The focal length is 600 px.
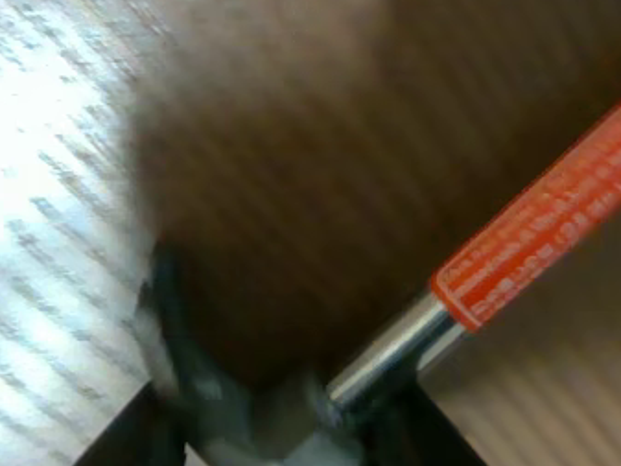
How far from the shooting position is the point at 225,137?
0.264ft

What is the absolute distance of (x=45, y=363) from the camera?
0.09m

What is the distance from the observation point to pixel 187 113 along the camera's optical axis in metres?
0.08

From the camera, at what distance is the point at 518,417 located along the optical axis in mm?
108

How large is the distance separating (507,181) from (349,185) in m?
0.02

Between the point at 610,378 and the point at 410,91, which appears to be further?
the point at 610,378

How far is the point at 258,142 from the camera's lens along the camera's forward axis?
0.267ft

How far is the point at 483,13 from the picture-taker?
0.254ft

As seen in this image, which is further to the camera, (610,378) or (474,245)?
(610,378)

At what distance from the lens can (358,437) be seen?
0.09 m

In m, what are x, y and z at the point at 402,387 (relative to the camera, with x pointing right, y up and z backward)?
(0.013, -0.023, -0.090)

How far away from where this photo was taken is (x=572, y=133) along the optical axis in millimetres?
86

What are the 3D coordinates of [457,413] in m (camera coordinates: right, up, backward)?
(0.025, -0.031, -0.106)

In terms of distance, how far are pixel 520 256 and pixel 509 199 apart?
10mm

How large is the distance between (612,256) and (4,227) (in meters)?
0.09

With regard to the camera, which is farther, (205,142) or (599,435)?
(599,435)

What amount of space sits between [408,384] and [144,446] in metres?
0.04

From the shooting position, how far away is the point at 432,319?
88 mm

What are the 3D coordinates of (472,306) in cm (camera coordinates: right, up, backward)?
(2.3, -1.0, -8.6)

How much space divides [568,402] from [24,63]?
0.10 metres
